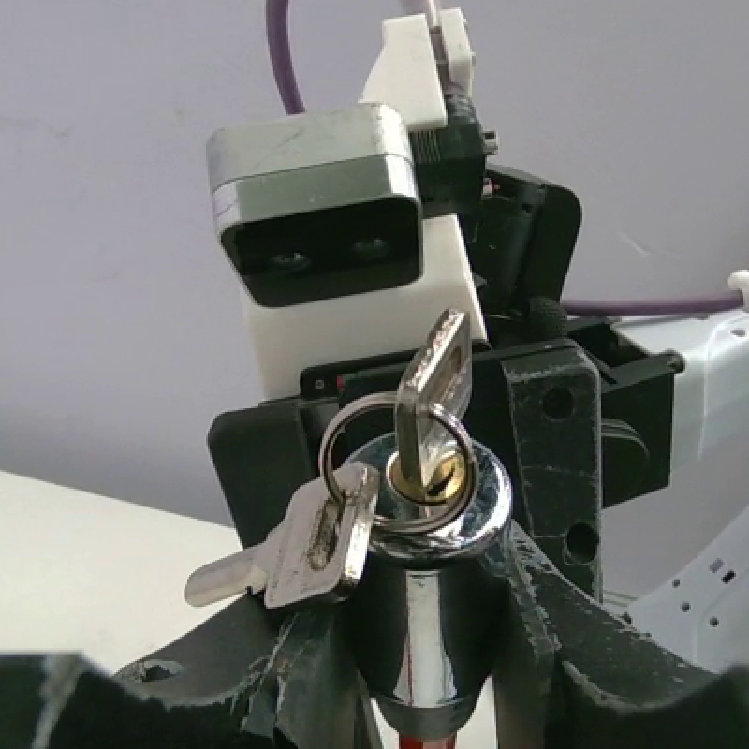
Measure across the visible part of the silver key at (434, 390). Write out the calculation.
True span ≈ 2.7 cm
Edge pixels: (406, 483), (459, 311)
Apparent span = √((459 - 406)² + (483 - 311)²) = 180 px
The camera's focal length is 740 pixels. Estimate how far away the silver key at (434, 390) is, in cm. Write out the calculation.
Depth = focal length · true span / apparent span = 740 · 2.7 / 180 = 11.1 cm
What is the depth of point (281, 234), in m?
0.150
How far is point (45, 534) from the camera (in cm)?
58.6
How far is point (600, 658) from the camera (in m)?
0.078
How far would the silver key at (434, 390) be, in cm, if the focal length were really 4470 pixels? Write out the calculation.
Depth = focal length · true span / apparent span = 4470 · 2.7 / 180 = 67.0 cm
